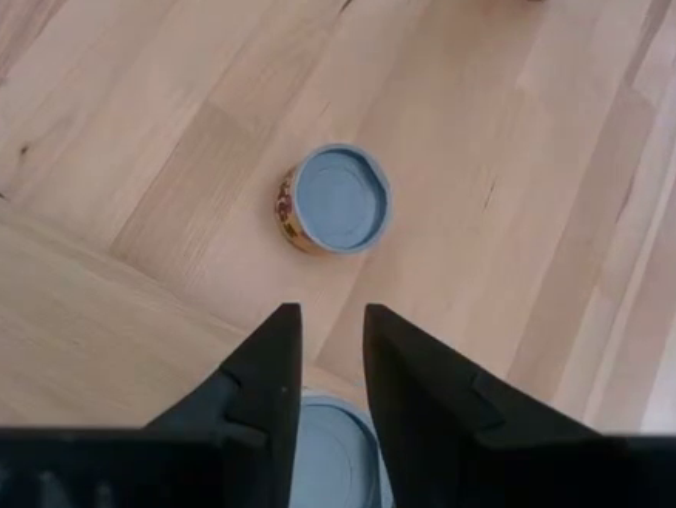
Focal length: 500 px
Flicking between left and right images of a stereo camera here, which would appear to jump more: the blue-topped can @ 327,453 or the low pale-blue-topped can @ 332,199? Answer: the blue-topped can
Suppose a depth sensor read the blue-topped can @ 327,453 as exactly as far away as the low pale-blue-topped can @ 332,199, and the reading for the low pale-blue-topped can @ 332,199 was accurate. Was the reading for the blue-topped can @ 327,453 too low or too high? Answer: too high
